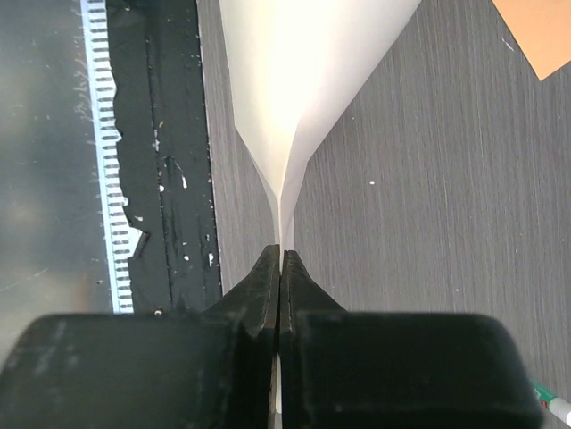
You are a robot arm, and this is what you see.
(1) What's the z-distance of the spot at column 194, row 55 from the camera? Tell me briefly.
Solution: Somewhere near 40.1 cm.
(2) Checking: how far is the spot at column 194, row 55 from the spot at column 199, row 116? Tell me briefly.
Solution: My estimate is 7.0 cm.
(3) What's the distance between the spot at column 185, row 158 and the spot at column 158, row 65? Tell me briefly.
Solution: About 11.0 cm.
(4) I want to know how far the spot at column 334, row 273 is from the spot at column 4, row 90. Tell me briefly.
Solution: Looks like 42.9 cm.
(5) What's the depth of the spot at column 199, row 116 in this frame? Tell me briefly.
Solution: It's about 40.5 cm away.
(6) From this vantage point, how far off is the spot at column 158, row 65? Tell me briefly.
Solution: It's roughly 39.8 cm from the lens.
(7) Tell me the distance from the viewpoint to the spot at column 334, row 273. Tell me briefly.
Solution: 42.4 cm, roughly.
